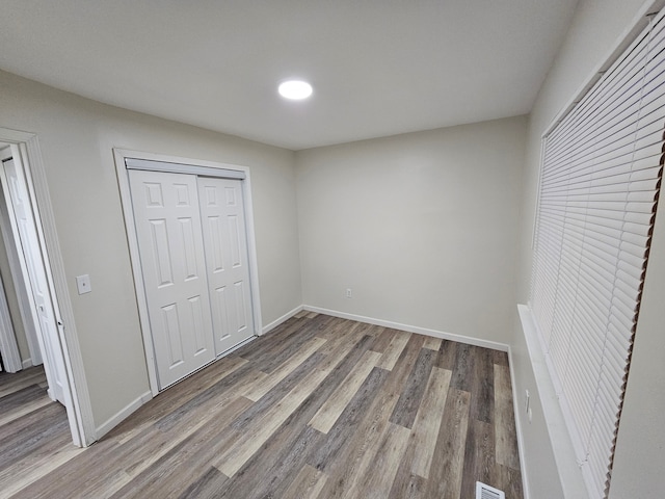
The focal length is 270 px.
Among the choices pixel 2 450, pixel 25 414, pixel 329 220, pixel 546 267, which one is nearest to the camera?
pixel 546 267

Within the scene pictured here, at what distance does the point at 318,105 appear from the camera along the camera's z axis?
204 cm

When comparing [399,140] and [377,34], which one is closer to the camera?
[377,34]

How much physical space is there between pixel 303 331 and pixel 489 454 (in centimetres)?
227

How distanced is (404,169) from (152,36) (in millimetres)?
2458

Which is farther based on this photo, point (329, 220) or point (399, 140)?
point (329, 220)

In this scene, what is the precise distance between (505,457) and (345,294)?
236cm

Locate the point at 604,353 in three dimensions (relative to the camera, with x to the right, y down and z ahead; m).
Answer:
(0.74, 0.29, 0.73)

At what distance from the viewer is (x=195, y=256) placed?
8.59 feet

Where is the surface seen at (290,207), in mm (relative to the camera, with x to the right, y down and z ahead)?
(-593, -593, 3764)

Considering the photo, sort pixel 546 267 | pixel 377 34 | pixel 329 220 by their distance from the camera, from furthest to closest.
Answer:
pixel 329 220
pixel 546 267
pixel 377 34

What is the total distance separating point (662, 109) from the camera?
0.53m

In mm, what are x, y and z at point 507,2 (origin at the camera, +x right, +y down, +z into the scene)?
(683, -963, 1042)

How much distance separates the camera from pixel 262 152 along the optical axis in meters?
3.24

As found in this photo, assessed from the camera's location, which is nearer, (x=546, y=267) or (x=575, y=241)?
(x=575, y=241)

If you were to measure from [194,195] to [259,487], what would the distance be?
2.32m

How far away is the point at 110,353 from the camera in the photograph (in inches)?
77.5

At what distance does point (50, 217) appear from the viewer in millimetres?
1622

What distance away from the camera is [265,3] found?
3.33ft

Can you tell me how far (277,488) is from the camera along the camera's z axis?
1.55 meters

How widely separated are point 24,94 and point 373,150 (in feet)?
9.18

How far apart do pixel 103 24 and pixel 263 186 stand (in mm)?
2206

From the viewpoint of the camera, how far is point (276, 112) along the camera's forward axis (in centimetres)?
215
